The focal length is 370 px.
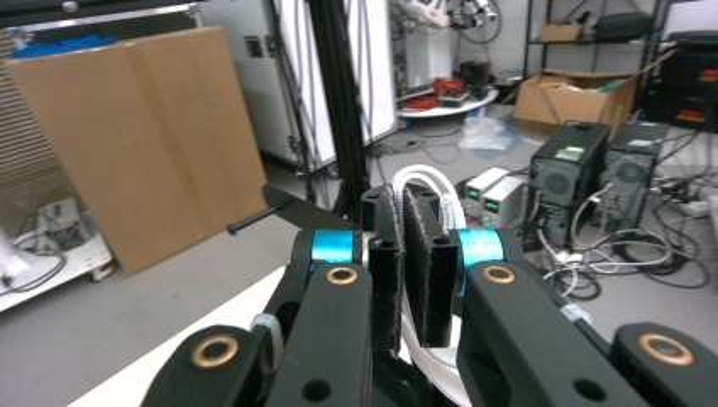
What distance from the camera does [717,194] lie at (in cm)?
145.8

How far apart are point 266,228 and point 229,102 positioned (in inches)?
24.30

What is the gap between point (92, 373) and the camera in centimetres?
120.5

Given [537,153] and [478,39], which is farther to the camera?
[478,39]

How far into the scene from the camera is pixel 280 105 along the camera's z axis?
201.7cm

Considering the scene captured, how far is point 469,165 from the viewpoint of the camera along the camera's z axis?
6.873ft

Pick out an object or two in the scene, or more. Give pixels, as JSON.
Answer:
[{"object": "white looped band", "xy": [424, 180]}]

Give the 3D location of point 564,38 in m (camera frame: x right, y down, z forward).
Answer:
(1.386, -1.109, 2.444)

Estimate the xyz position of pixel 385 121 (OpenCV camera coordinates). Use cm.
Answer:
(18.0, -54.5, 243.0)

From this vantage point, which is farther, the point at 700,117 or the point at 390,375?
the point at 700,117

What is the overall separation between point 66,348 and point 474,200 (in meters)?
1.663

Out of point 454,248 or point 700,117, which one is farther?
point 700,117

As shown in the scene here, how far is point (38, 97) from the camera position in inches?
48.99

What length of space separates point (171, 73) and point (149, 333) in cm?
100.5

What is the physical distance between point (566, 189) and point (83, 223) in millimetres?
2207

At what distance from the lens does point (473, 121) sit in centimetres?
245.1

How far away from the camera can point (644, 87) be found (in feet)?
7.119

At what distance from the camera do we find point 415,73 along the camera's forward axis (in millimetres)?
2779
